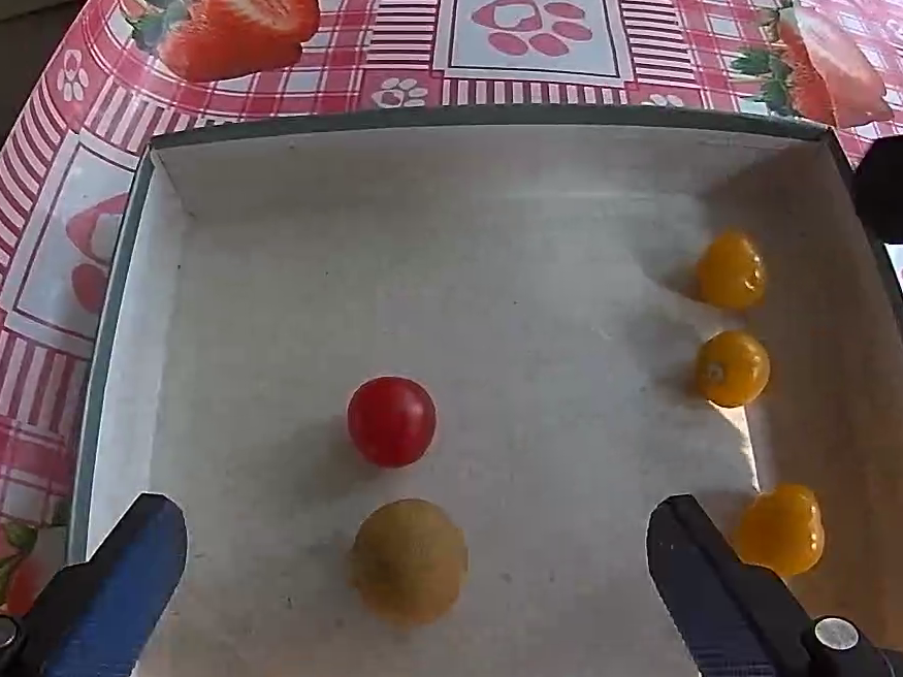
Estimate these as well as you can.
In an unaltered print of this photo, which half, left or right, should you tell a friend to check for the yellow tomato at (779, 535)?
right

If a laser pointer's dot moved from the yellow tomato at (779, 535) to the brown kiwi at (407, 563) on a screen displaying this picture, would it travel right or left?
left

